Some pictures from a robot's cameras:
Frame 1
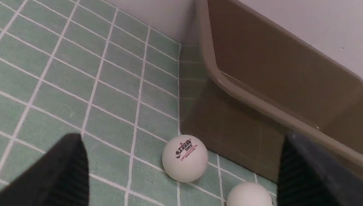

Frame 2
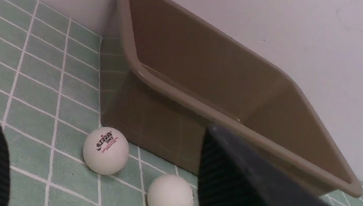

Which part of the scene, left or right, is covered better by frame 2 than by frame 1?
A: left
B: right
B: right
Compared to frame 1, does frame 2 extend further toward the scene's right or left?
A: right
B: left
A: right
